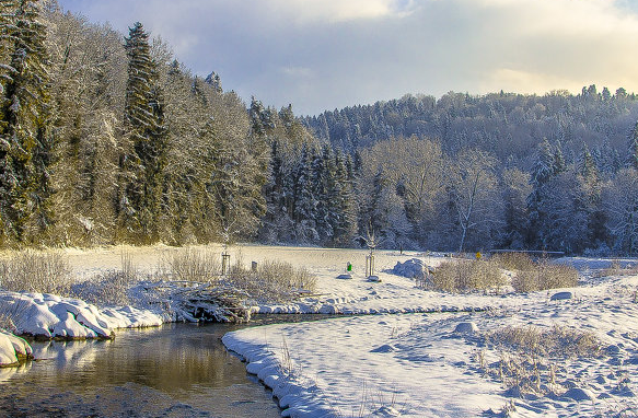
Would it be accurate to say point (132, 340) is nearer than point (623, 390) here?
No

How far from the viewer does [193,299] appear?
83.1 feet

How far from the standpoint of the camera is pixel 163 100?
49300 millimetres

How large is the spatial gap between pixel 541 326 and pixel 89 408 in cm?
1014

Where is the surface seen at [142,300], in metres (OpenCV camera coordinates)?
(-6.60, 3.33, 24.71)

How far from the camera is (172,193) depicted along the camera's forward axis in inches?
2028

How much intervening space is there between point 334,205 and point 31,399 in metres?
64.4

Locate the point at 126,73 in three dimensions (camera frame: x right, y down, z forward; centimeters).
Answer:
(-1598, -1122, 5293)

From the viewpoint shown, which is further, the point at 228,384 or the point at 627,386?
the point at 228,384

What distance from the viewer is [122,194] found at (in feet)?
151

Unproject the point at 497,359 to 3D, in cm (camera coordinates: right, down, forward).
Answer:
(355, 296, 1373)

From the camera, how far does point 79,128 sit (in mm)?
40975

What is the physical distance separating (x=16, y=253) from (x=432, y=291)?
2028 cm

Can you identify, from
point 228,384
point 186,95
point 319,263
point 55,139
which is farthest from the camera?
point 186,95

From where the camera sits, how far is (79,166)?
1639 inches

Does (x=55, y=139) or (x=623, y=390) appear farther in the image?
(x=55, y=139)

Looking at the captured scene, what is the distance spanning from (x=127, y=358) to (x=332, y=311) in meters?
12.6

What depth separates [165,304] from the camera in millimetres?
24698

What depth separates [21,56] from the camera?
33.2m

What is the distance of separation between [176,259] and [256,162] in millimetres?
41799

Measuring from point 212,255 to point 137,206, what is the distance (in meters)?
19.8

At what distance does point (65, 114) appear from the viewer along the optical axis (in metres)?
39.0

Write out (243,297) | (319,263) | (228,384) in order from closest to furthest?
(228,384) → (243,297) → (319,263)
